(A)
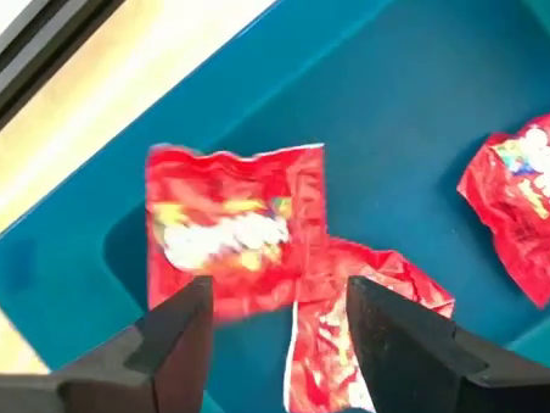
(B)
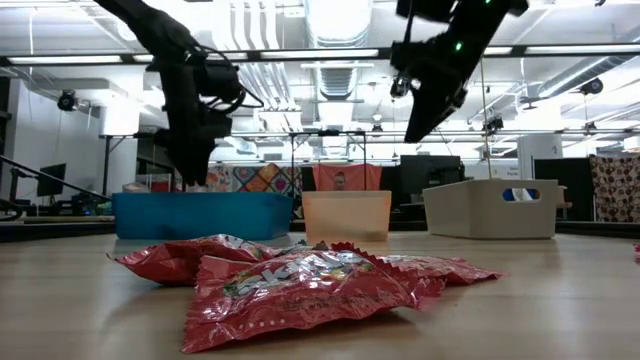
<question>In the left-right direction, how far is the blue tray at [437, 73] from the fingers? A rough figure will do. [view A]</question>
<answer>8 cm right.</answer>
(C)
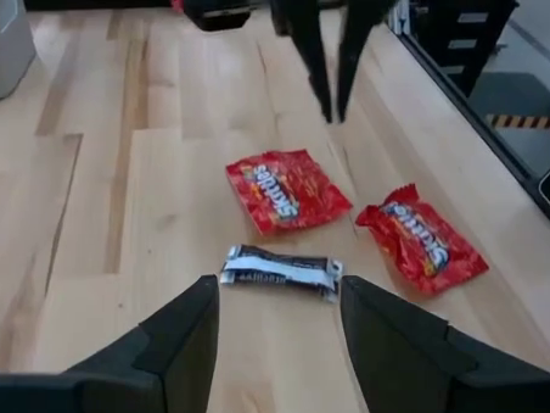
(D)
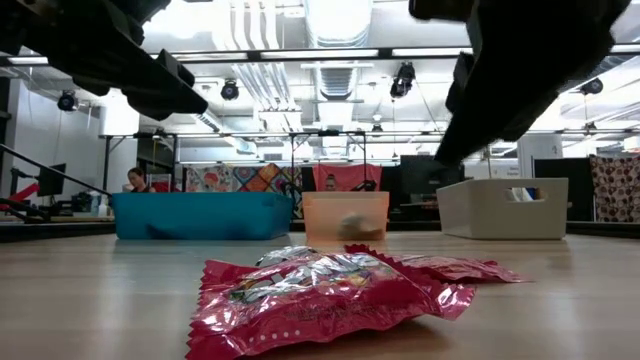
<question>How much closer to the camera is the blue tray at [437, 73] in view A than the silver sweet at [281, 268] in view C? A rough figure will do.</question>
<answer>7 cm.</answer>
